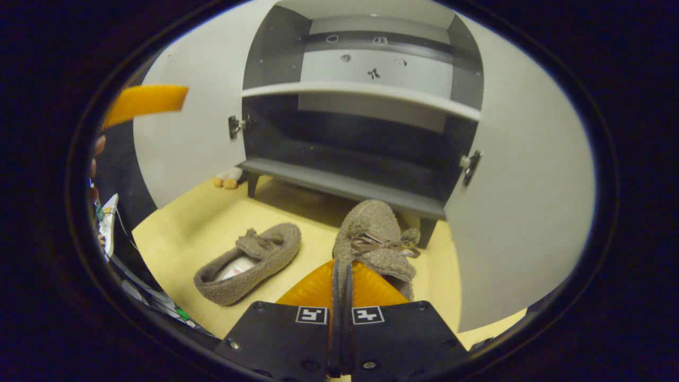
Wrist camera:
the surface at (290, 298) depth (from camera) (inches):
3.1
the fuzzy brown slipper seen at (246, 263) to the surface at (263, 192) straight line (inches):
11.9
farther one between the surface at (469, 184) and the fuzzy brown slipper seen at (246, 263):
fuzzy brown slipper seen at (246, 263)
